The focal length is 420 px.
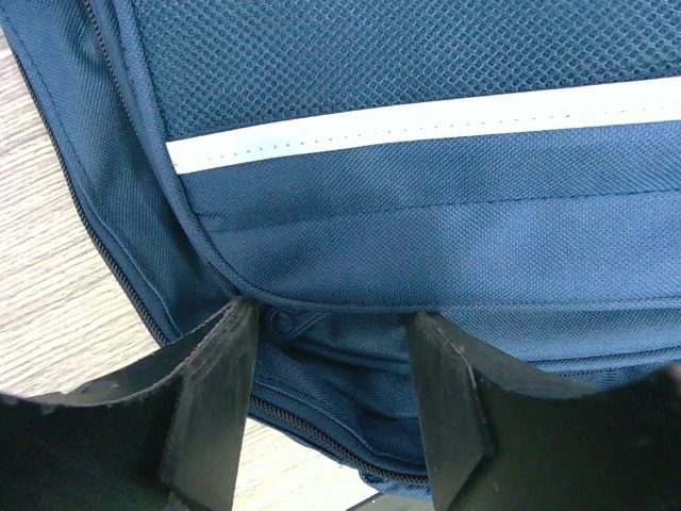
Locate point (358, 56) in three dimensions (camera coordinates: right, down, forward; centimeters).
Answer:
(0.4, -4.9, 10.1)

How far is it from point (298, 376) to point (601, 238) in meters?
0.100

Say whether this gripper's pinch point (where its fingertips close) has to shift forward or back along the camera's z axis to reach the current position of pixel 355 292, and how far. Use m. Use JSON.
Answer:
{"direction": "back", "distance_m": 0.026}

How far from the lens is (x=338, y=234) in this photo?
0.119 meters

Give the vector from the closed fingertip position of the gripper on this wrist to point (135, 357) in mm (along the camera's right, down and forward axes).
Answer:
(-91, 27, 41)

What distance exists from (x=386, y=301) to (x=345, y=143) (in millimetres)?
47

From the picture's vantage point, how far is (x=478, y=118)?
0.341ft

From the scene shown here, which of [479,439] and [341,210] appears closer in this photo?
[479,439]

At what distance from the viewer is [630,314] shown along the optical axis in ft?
0.420

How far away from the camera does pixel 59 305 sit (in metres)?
0.183

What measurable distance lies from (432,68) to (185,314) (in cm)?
10.5

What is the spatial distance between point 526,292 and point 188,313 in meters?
0.106

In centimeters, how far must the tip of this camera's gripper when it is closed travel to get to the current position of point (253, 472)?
11.5

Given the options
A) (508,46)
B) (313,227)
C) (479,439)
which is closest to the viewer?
(479,439)

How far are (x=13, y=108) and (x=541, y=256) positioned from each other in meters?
0.207

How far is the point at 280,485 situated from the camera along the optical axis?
21.2 centimetres

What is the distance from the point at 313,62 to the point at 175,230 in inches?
2.75

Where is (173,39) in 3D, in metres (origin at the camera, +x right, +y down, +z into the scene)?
(-0.042, -0.055, 0.104)

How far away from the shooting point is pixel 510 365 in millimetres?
85

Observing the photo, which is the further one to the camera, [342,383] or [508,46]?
[342,383]

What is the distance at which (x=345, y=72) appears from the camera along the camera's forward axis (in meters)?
0.103

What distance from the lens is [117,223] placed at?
0.131m

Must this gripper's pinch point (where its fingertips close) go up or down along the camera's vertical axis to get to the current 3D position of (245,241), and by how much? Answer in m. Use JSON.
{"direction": "up", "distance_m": 0.023}

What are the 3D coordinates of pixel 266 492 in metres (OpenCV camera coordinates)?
(-0.038, 0.119, 0.211)

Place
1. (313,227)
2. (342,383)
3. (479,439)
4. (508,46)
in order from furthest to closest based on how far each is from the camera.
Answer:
(342,383) → (313,227) → (508,46) → (479,439)

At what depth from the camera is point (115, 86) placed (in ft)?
0.412

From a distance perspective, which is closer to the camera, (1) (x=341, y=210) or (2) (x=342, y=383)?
(1) (x=341, y=210)
